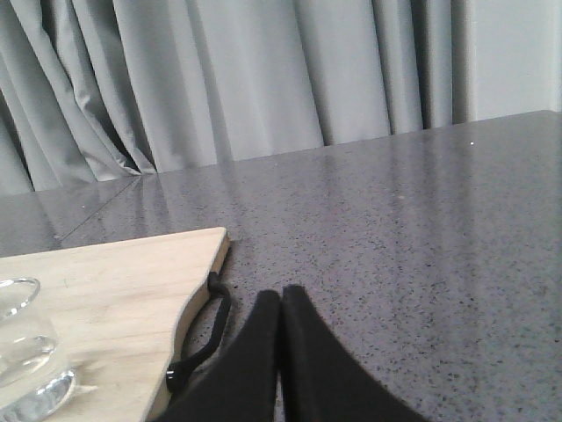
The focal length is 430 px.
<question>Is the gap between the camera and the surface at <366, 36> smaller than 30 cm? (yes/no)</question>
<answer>No</answer>
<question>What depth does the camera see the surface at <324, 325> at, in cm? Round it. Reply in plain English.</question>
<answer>The surface at <324, 325> sits 9 cm from the camera.</answer>
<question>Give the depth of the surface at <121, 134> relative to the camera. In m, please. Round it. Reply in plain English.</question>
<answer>The camera is separated from the surface at <121, 134> by 0.72 m.</answer>
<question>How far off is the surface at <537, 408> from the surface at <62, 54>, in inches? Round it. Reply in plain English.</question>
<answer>The estimated distance from the surface at <537, 408> to the surface at <62, 54> is 29 in.</answer>
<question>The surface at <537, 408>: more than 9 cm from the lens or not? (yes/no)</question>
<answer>Yes</answer>
